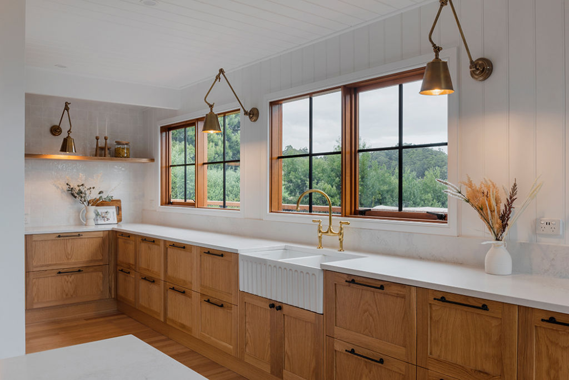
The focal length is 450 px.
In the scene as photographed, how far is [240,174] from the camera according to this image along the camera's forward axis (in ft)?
13.9

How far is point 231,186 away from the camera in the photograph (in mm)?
4512

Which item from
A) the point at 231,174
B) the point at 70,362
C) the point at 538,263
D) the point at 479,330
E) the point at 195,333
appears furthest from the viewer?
the point at 231,174

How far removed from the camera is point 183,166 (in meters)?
5.29

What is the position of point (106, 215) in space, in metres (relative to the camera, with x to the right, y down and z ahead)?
(-2.18, 0.32, 5.46)

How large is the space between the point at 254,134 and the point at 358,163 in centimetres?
119

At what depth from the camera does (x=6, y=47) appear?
2004 mm

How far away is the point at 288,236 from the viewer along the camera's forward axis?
3664 mm

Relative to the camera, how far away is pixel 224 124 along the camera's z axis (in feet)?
15.0

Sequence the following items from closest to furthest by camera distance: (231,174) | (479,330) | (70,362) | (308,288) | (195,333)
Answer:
(70,362) → (479,330) → (308,288) → (195,333) → (231,174)

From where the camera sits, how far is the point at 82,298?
4.83 meters

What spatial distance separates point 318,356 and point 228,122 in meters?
2.67

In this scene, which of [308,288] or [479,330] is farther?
[308,288]

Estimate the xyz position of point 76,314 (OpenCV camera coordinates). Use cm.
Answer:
(-226, 135, 483)

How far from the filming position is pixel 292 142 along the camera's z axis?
12.5 ft

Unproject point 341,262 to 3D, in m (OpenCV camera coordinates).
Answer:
(0.33, 0.43, 2.61)

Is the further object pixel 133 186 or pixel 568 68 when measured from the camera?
pixel 133 186

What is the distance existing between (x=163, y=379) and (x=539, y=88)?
222 cm

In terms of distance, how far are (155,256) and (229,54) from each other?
6.55 ft

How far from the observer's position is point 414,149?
290 centimetres

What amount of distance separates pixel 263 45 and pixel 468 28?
1.64 meters

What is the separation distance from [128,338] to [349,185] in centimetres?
224

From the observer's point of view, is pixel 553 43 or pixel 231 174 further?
pixel 231 174
